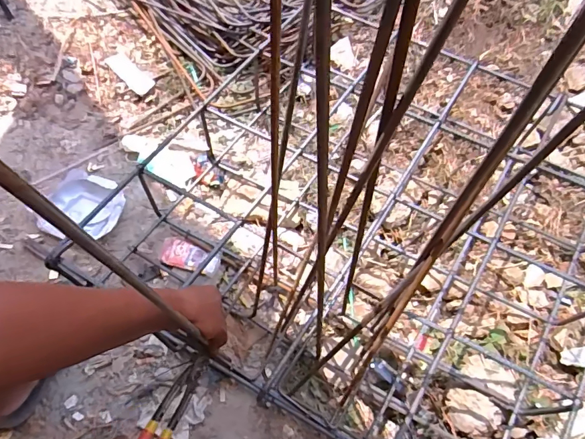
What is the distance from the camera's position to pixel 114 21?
114.0 cm

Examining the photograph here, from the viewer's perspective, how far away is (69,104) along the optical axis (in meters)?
1.000

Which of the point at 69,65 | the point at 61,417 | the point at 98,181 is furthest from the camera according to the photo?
the point at 69,65

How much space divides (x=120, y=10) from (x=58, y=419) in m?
1.019

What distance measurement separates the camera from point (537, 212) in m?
0.931

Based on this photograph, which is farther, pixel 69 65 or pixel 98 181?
pixel 69 65

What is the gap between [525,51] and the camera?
117.1 cm

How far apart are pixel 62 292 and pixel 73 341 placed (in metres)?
0.046

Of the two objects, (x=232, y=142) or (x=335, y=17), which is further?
(x=335, y=17)

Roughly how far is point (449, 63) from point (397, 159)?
1.094 feet

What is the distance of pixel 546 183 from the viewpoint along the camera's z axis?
963mm

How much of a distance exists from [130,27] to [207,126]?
0.399m

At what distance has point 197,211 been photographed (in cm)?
93.3

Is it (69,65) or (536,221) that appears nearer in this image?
(536,221)

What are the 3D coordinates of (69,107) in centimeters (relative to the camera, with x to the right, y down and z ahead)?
(-52.9, -26.7, 99.7)

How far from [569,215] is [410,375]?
50.8 cm

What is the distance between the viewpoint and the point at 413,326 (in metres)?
0.839

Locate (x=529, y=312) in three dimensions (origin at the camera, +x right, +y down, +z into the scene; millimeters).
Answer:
(472, 186, 836)

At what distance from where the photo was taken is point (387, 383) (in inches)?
30.47

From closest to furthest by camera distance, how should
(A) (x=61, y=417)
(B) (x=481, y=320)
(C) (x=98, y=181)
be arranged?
1. (A) (x=61, y=417)
2. (B) (x=481, y=320)
3. (C) (x=98, y=181)

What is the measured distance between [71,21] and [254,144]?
2.059 ft

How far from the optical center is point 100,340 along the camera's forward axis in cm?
40.4

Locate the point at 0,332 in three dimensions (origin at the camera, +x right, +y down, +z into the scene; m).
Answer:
(-0.220, 0.085, 0.315)
